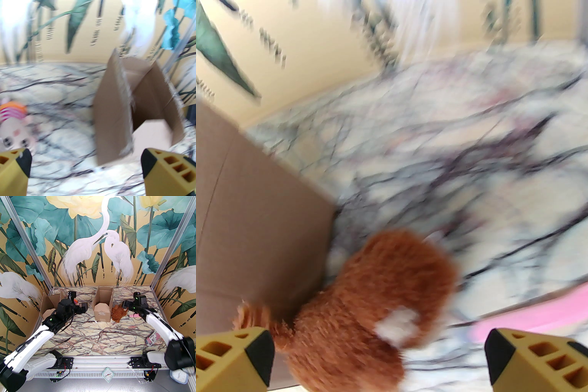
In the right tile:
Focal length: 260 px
What about the plush located at (375, 302), within 5.9 centimeters of the jaw tips?
A) No B) Yes
A
